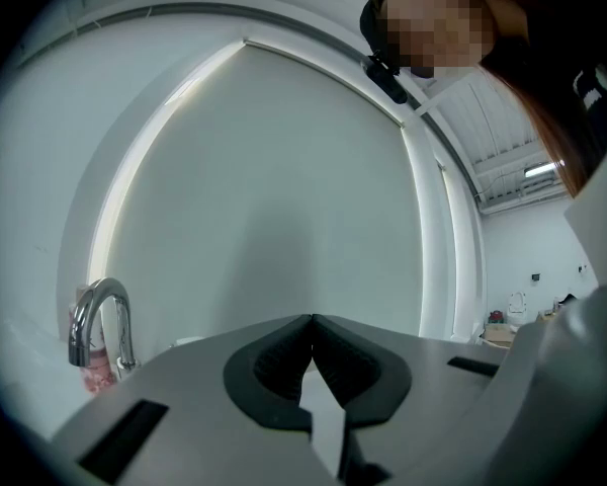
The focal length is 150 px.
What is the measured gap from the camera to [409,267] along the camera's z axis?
81.7 cm

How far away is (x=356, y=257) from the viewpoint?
25.32 inches

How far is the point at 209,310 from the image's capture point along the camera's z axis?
0.388 metres

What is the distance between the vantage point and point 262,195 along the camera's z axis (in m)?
0.516

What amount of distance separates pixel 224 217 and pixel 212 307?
0.274m

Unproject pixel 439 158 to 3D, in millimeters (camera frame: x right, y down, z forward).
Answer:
(1814, -1143, 1450)

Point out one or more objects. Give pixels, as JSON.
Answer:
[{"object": "chrome faucet", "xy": [80, 329]}]

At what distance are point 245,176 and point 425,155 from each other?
4.894 ft

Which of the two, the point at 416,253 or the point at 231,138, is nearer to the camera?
the point at 231,138

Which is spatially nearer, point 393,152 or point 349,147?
point 349,147

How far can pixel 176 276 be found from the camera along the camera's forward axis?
1.202 ft

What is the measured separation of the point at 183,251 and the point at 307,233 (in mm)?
409

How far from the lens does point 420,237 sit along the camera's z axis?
0.941 m

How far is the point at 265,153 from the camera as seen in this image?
1.795 feet

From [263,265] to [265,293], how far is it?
3.40 inches

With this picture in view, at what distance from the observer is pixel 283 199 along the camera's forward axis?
54.6cm

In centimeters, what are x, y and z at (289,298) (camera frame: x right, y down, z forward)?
(-4.6, 18.3, 49.0)

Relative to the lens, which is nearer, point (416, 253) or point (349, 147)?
point (349, 147)
